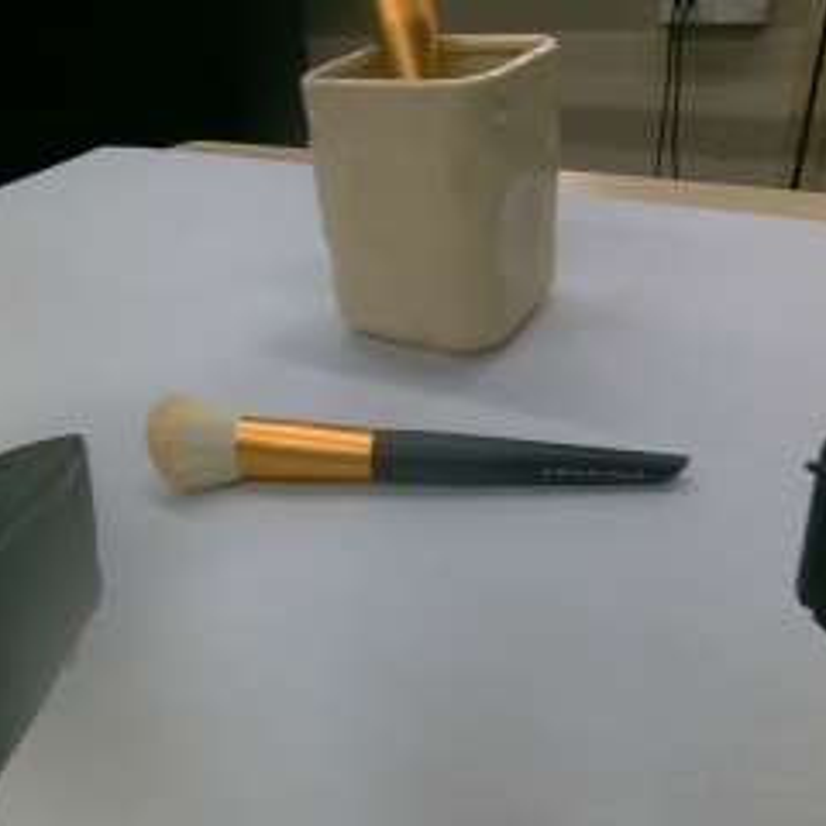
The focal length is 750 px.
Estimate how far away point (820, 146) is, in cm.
129.1
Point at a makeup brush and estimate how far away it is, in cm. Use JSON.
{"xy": [218, 449], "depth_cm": 24.7}
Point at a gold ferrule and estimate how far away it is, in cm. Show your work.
Pixel: (287, 452)
Opposite edges: (234, 446), (368, 457)
Size in the image = sqrt((368 - 234)**2 + (457 - 446)**2) = 134 px
True size ~ 4.5 cm
Depth = focal length * true size / size in the image = 750 * 4.5 / 134 = 25.2 cm
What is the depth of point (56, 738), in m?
0.184
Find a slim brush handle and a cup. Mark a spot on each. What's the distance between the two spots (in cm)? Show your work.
Slim brush handle: pixel (421, 456), depth ~ 24.1 cm
Cup: pixel (435, 149), depth ~ 25.7 cm
Difference in the image plane ~ 10.5 cm
Depth difference = 25.7 - 24.1 = 1.6 cm
Straight-line distance = sqrt(difference in the image plane**2 + depth difference**2) = sqrt(10.5**2 + 1.6**2) = 10.6 cm
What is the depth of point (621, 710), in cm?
17.3
